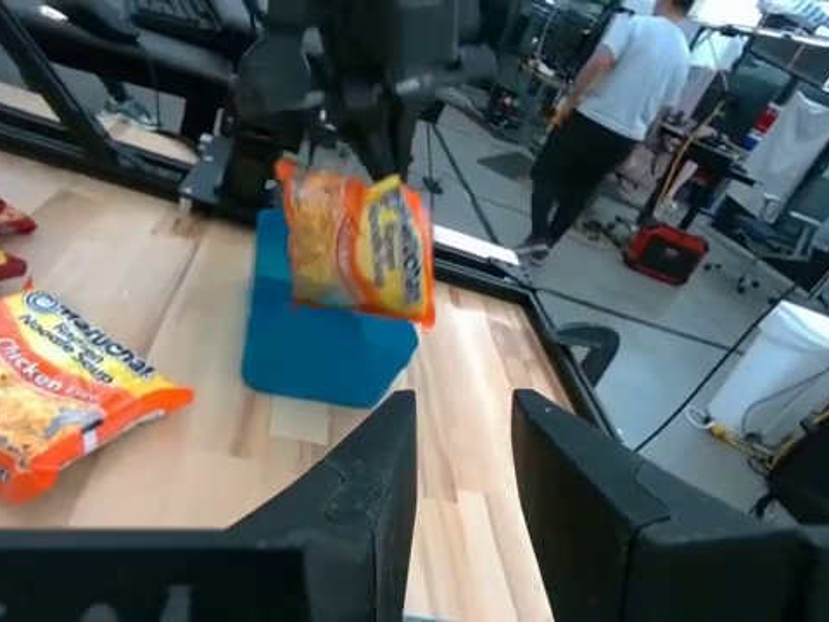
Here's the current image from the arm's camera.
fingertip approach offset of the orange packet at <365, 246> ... 10 in.
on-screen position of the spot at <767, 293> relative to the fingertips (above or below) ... Above.
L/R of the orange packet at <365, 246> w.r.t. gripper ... Left.
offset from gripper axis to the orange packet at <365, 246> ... Left 2 in, down 1 in.
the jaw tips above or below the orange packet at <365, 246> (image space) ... Below.
